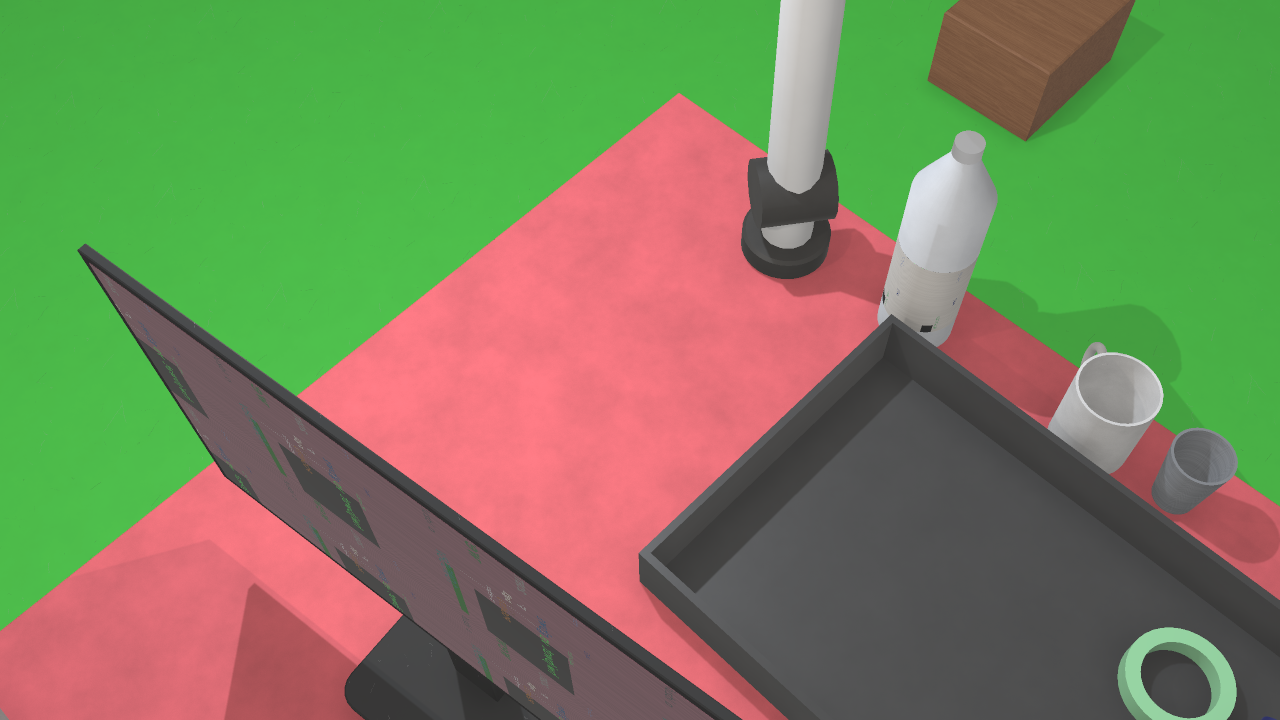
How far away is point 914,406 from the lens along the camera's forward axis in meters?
1.427

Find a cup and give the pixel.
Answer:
(1199, 463)

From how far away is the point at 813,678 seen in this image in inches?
49.77

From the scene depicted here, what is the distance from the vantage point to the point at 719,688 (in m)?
1.263

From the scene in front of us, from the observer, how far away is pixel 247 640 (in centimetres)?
129.5

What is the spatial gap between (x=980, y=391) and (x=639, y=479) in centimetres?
38.0

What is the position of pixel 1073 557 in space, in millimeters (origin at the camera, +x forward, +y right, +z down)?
(1329, 456, 208)

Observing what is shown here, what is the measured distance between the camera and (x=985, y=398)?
1.361 meters

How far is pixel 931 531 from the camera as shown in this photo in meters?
1.346

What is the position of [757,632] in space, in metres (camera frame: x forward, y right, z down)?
(1.290, 0.120, 0.278)

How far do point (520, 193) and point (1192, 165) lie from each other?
1.444 metres

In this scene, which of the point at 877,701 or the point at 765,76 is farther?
the point at 765,76

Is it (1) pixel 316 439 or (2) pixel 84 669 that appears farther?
(2) pixel 84 669

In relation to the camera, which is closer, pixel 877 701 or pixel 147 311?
pixel 147 311

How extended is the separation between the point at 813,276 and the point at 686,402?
0.769 feet

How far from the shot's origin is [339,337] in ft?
8.241

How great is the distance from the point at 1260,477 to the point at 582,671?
186.8cm

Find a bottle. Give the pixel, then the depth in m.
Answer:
(940,240), 1.293 m

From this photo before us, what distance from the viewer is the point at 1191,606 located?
129.9 centimetres
